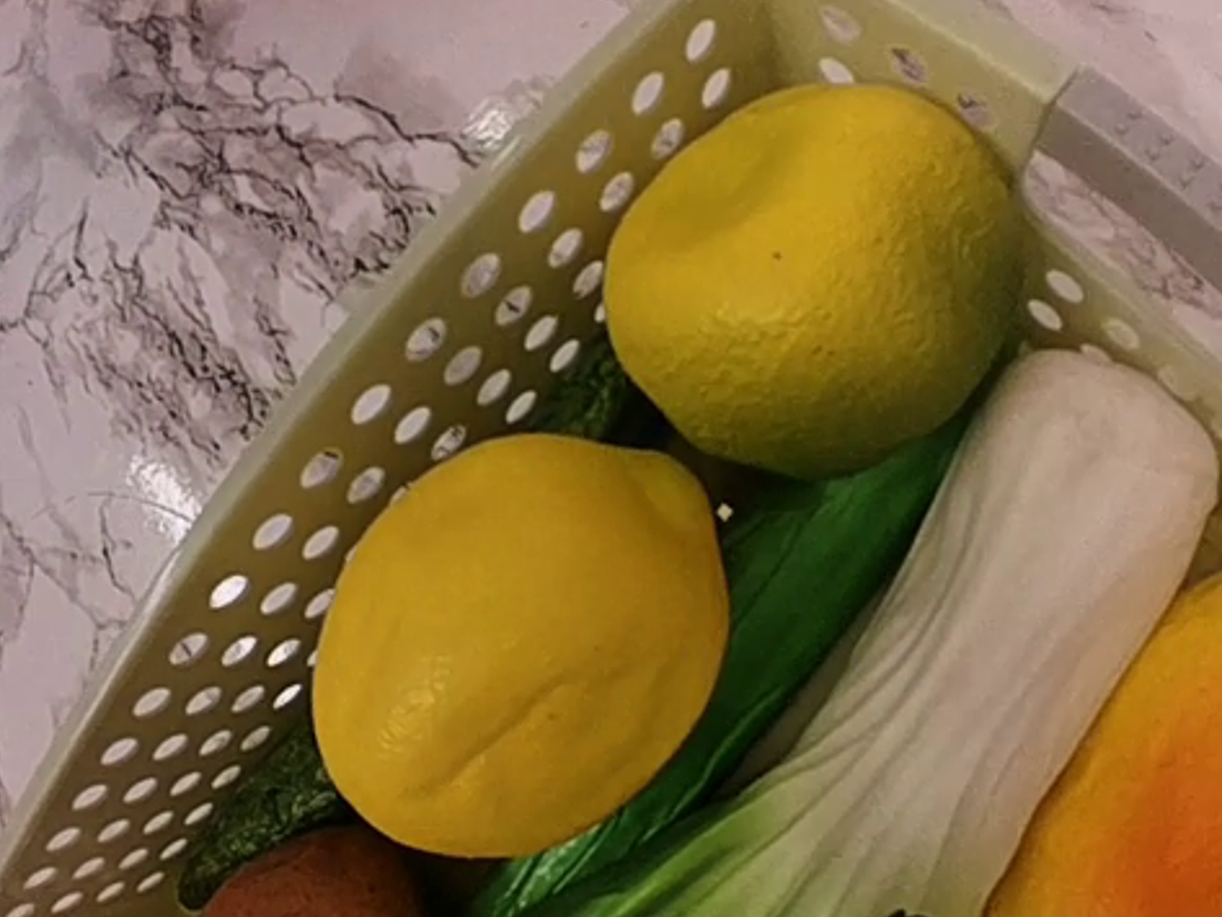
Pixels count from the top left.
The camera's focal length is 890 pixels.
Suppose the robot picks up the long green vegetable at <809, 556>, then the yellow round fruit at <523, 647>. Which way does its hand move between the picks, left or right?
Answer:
Left
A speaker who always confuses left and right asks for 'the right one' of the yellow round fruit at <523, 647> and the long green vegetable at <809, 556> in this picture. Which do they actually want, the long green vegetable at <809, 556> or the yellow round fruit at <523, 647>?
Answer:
The yellow round fruit
